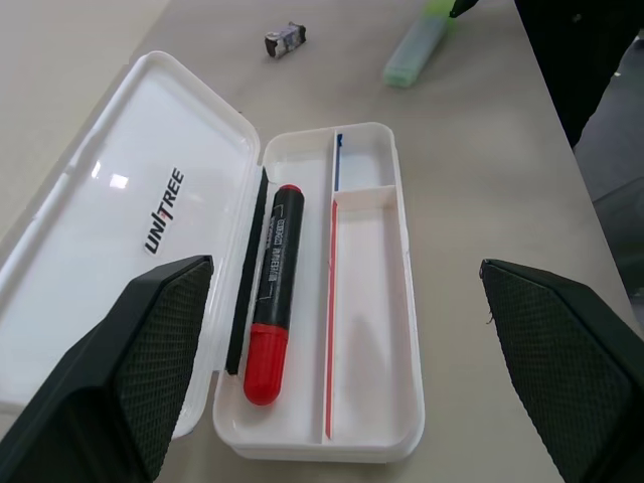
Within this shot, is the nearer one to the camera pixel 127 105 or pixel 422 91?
pixel 127 105

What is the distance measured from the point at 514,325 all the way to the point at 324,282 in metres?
0.132

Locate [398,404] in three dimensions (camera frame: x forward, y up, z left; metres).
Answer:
(0.168, -0.068, -0.033)

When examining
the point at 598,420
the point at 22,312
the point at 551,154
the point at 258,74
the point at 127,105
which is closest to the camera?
the point at 598,420

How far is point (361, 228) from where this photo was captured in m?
0.225

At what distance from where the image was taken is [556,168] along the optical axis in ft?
0.762

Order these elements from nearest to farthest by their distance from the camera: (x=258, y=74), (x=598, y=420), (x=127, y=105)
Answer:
1. (x=598, y=420)
2. (x=127, y=105)
3. (x=258, y=74)

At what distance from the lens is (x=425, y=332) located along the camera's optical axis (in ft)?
0.604

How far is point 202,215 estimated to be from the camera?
19.2 cm

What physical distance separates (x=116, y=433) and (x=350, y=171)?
0.211 meters

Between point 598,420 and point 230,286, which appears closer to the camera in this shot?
point 598,420

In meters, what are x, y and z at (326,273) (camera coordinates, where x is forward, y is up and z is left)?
(0.214, -0.016, -0.002)

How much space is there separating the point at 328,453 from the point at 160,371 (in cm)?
10.7

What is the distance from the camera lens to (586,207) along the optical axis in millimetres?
213

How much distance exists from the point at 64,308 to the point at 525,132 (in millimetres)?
269

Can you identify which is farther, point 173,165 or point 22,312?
point 173,165

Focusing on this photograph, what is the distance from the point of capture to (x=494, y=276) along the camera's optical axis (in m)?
0.096

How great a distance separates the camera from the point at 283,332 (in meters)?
0.190

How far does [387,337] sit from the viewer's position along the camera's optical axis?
0.609ft

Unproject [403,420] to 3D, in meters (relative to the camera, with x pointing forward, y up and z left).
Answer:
(0.164, -0.074, -0.034)

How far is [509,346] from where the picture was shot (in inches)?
3.50

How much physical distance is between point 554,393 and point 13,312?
15.1 centimetres

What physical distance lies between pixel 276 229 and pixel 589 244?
0.537 ft
